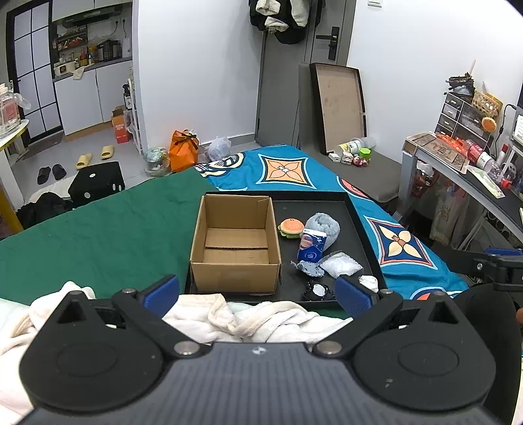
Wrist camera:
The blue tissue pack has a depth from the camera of 0.495 metres.
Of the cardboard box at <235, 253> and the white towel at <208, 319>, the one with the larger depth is the cardboard box.
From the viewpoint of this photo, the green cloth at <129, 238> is 0.555 metres away.
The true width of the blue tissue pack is 0.051 metres.
